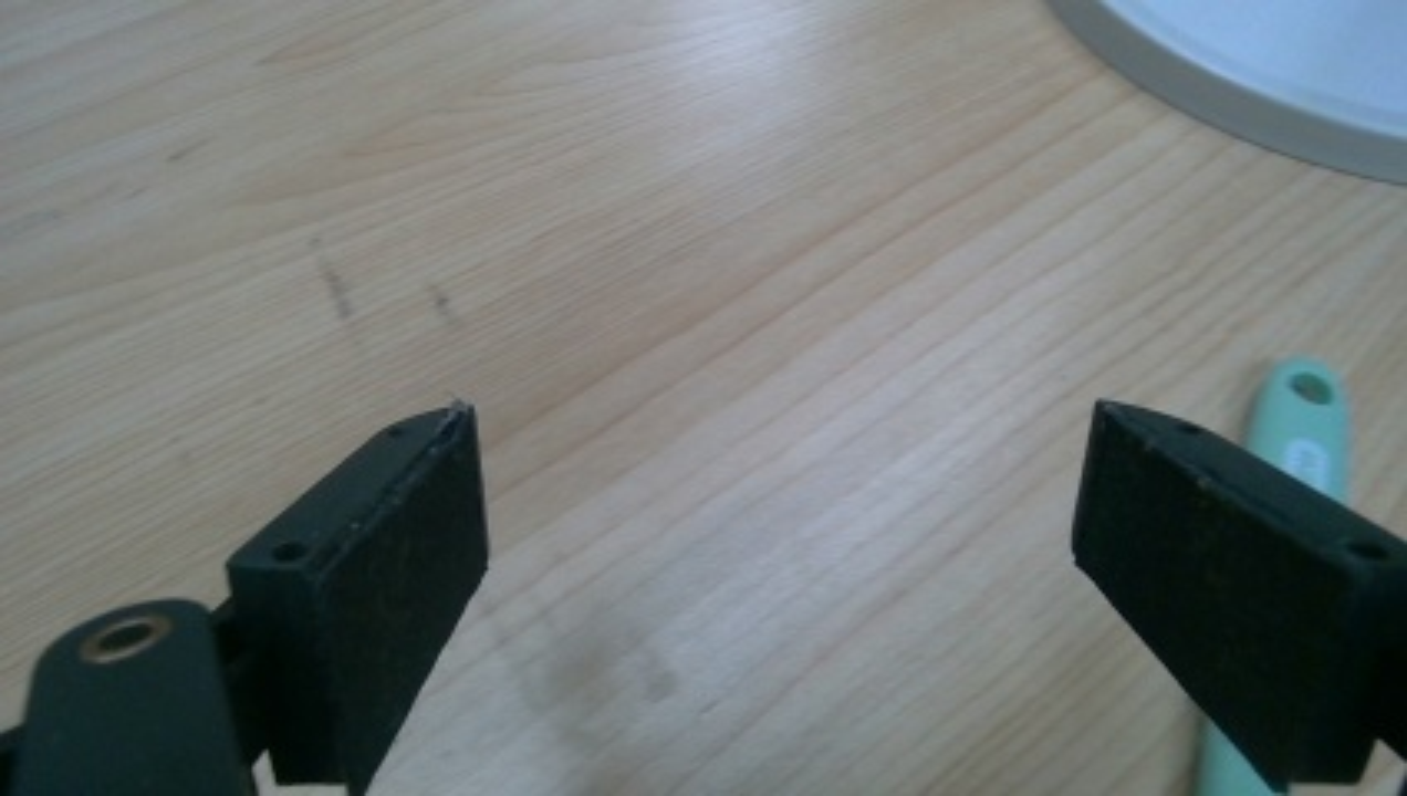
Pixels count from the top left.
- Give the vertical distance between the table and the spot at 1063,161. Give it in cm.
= 0.0
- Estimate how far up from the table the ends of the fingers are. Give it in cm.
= 3.0
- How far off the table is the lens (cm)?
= 13.2
